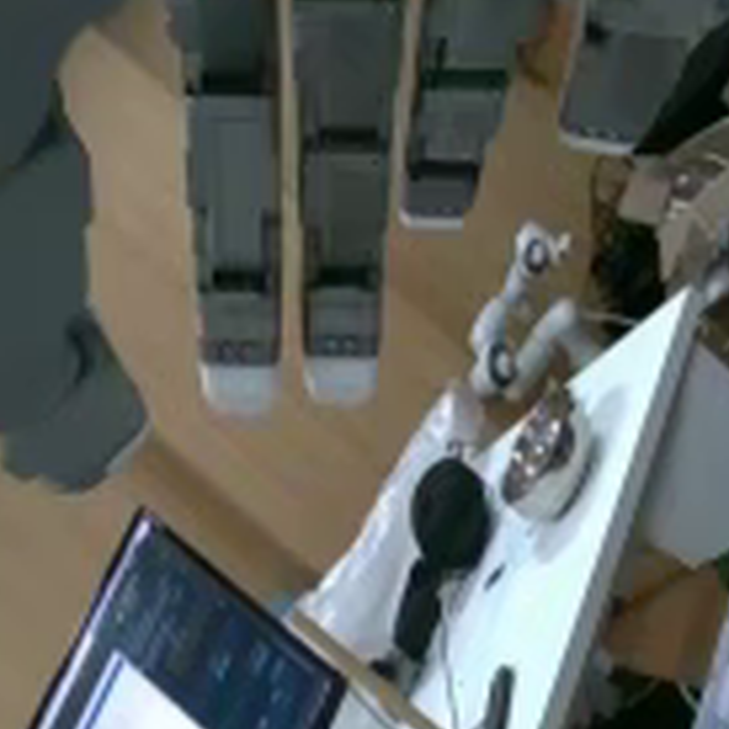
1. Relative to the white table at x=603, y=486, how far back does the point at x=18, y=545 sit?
Depth difference is 1.77 metres.
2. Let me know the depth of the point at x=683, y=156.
Depth: 2.51 metres.
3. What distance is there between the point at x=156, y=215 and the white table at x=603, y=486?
It's about 2.28 metres.
